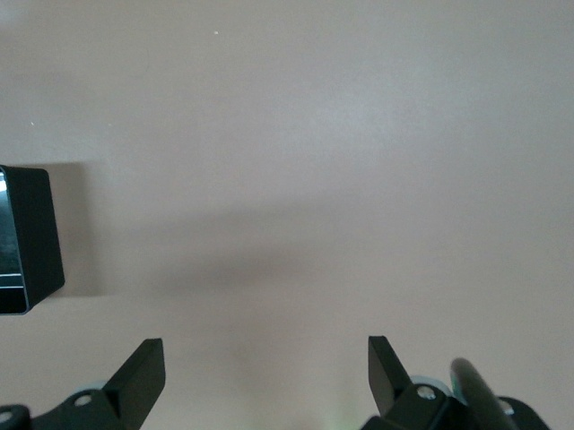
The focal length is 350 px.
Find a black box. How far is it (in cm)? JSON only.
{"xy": [30, 257], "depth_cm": 55.6}
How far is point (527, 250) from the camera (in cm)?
59.9
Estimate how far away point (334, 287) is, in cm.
62.7
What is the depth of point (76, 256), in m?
0.64
